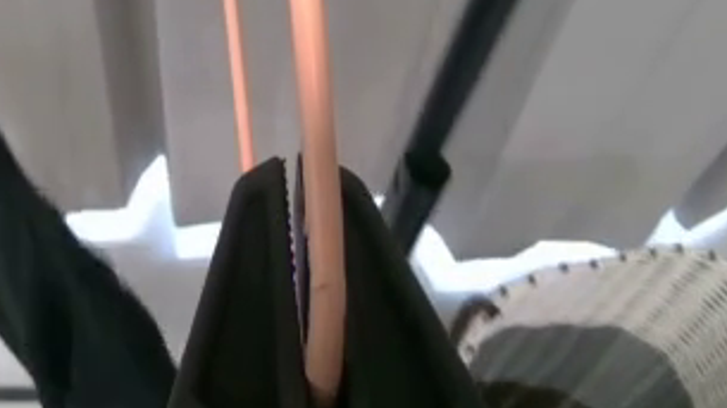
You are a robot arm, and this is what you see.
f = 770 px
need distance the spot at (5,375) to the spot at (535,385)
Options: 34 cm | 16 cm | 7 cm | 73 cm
73 cm
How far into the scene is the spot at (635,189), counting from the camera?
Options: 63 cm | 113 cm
113 cm
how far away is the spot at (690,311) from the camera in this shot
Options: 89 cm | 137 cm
89 cm
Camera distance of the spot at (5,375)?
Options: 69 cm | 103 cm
103 cm
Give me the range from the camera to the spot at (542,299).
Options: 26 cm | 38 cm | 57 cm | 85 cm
85 cm
